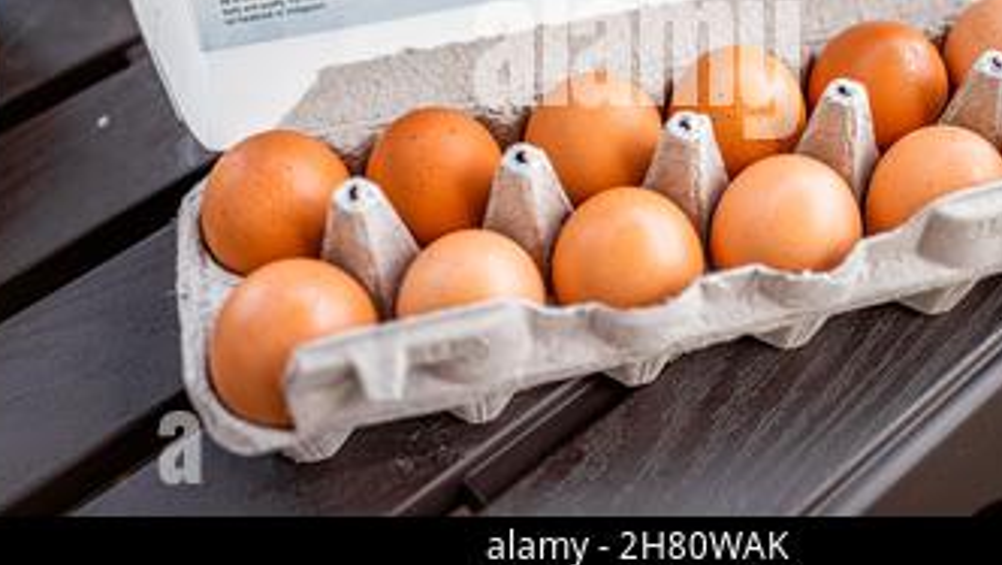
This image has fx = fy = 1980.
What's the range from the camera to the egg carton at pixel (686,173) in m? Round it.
0.58 m
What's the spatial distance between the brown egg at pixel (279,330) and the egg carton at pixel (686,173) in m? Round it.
0.13 m
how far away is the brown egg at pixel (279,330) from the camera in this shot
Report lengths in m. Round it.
0.54 m
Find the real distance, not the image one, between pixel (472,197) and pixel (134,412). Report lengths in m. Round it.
0.12 m
